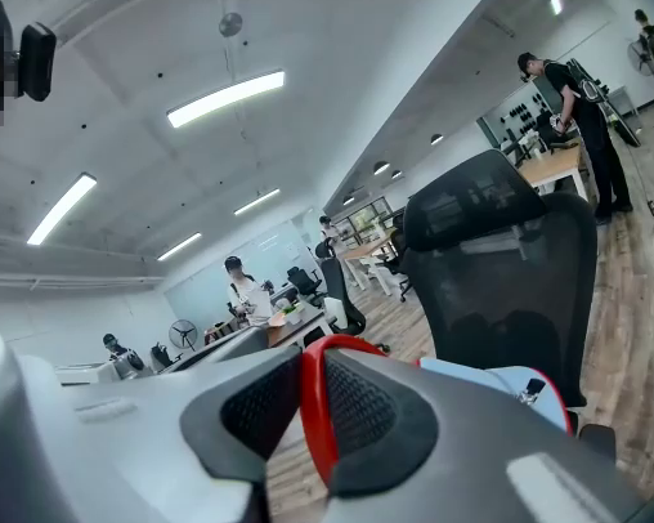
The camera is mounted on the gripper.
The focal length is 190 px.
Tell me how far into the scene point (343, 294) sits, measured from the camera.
approx. 1609 mm
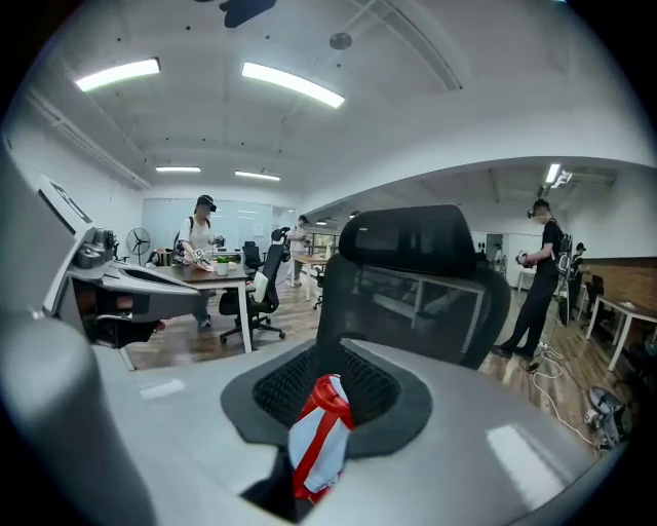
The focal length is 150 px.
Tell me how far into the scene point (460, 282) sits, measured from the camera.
approx. 268 mm
